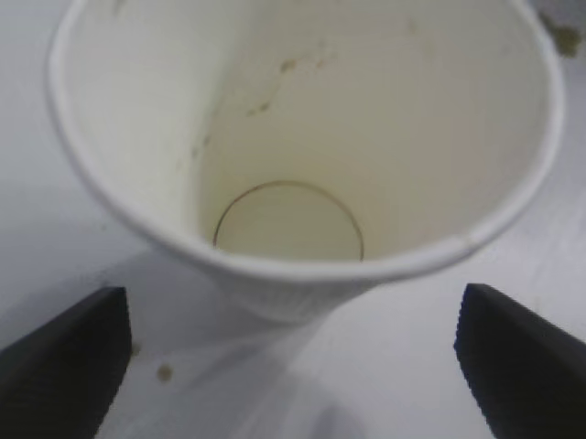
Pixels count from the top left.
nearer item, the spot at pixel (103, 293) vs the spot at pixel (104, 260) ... the spot at pixel (103, 293)
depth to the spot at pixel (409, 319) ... 20.1 cm
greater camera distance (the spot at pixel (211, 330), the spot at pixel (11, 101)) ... the spot at pixel (11, 101)
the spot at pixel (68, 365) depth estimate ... 9.2 cm
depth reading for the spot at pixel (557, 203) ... 23.1 cm
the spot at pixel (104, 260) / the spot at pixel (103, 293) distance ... 10.5 cm
